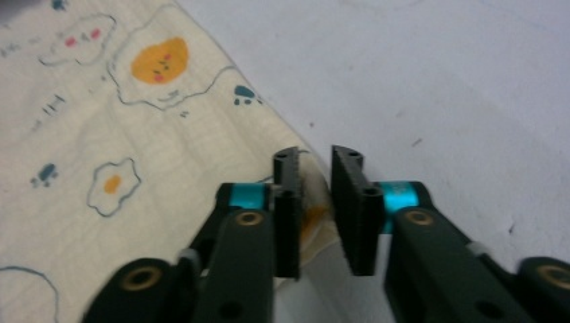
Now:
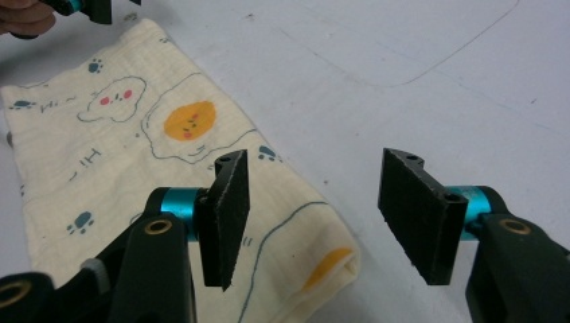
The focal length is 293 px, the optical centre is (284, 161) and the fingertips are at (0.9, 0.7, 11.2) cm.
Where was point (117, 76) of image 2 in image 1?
[84, 13]
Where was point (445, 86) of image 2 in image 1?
[462, 5]
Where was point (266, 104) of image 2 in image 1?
[248, 37]
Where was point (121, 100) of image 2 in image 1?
[88, 40]
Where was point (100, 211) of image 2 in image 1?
[64, 163]
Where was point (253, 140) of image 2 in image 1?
[229, 80]
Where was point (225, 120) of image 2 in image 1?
[198, 59]
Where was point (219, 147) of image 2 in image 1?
[195, 93]
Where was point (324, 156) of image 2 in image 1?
[310, 96]
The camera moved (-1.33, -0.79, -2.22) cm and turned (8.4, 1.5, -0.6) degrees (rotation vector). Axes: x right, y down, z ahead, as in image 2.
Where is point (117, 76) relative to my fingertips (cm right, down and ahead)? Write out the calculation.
Match in image 1: (84, 13)
Lens distortion: small
Corrected for the turn = (84, 13) rotated by (-8.4, -1.5, 0.6) degrees = (86, 60)
Shift in x = 86 − 117 = -31 px
Pixels from centre = 86 − 284 = -198 px
Depth = (focal length × move right − pixels from centre × move ahead) ÷ shift = (293 × (-1.33) − (-198) × (-2.22)) ÷ (-31) = (-389.69 − 439.56) ÷ (-31) = -829.25 ÷ (-31) = 26.8 cm
Right of the camera = (x − centre x) × depth ÷ focal length = (117 − 284) × 26.8 ÷ 293 = -15.3 cm
Down from the camera = (y − centre y) × depth ÷ focal length = (76 − 161) × 26.8 ÷ 293 = -7.8 cm
Offset = (right, down, depth) − fingertips = (-15.3, -7.8, 26.8) − (0.9, 0.7, 11.2) = (-16.2, -8.5, 15.6) cm
Would the fingertips close on that exact spot? no
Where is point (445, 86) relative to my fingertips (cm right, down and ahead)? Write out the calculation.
Match in image 1: (462, 5)
Lens distortion: small
Corrected for the turn = (462, 5) rotated by (-8.4, -1.5, 0.6) degrees = (442, 60)
Shift in y = 60 − 86 = -26 px
Pixels from centre = 60 − 161 = -101 px
Depth = (focal length × move down − pixels from centre × move ahead) ÷ shift = (293 × (-0.79) − (-101) × (-2.22)) ÷ (-26) = (-231.47 − 224.22) ÷ (-26) = -455.69 ÷ (-26) = 17.5 cm
Right of the camera = (x − centre x) × depth ÷ focal length = (445 − 284) × 17.5 ÷ 293 = 9.6 cm
Down from the camera = (y − centre y) × depth ÷ focal length = (86 − 161) × 17.5 ÷ 293 = -4.5 cm
Offset = (right, down, depth) − fingertips = (9.6, -4.5, 17.5) − (0.9, 0.7, 11.2) = (8.7, -5.2, 6.3) cm
Would the fingertips close on that exact spot? no
